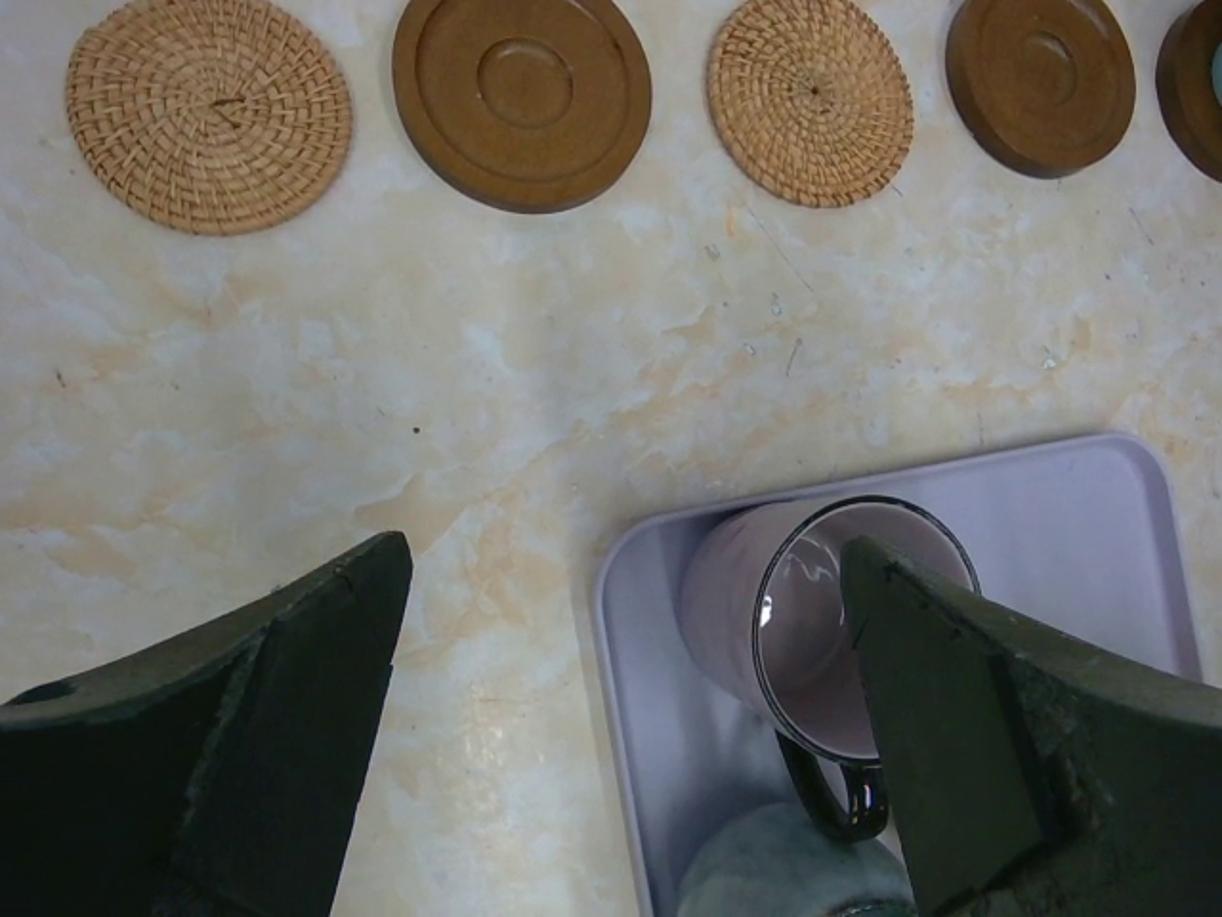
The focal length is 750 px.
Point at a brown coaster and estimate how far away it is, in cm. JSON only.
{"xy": [524, 96], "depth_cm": 31.4}
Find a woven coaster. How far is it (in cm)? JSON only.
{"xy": [210, 106], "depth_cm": 28.4}
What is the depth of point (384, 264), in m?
0.301
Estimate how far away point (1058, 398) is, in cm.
38.0
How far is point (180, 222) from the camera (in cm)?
27.9
